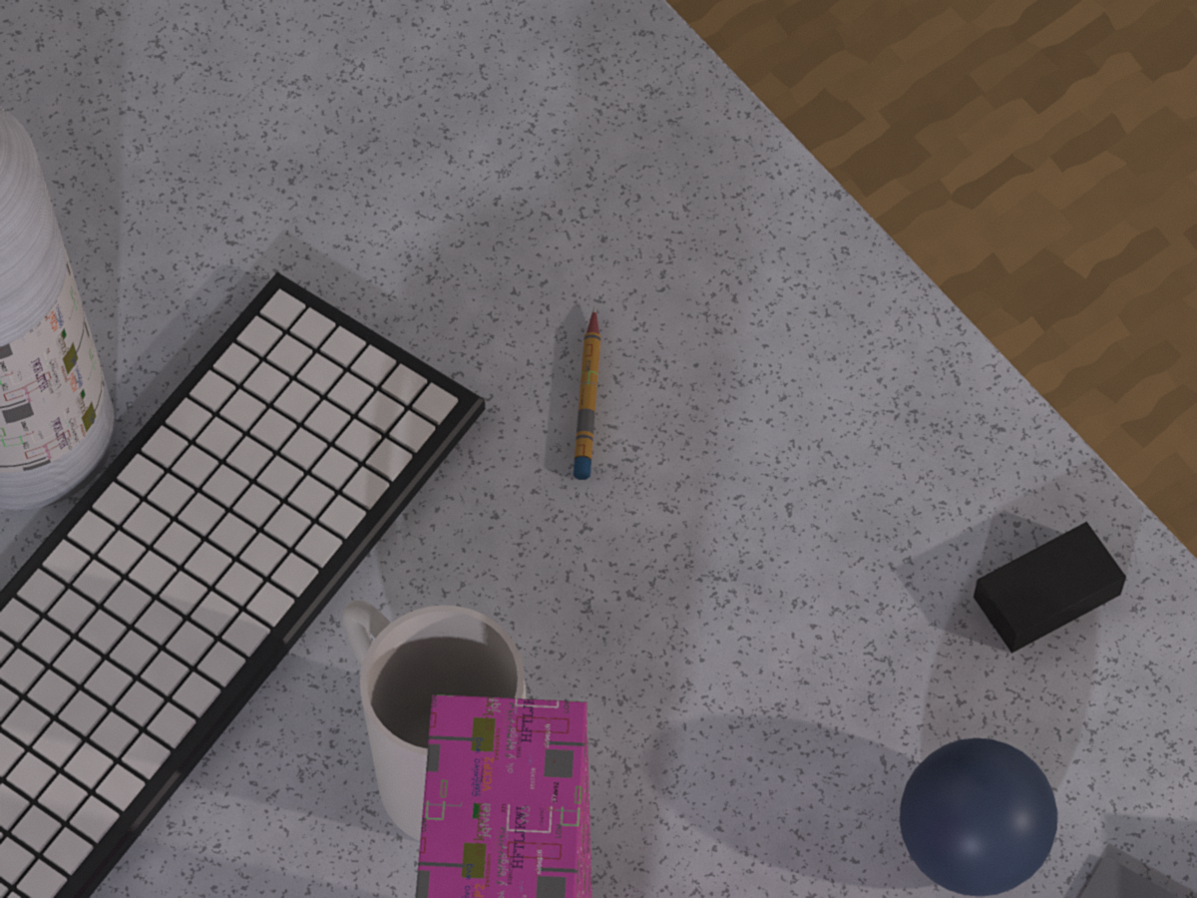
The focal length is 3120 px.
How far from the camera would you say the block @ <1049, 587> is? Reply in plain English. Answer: The camera is 1.49 m from the block @ <1049, 587>.
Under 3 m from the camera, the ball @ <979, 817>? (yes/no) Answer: Yes
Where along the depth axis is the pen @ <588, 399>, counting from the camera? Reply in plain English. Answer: Close to 1.55 m.
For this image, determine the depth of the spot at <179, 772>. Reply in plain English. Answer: Around 1.45 m.
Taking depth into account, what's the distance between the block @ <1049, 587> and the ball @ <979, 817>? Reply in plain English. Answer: Straight line: 0.15 m.
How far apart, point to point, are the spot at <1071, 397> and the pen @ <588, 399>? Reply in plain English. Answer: Around 0.91 m, point to point.
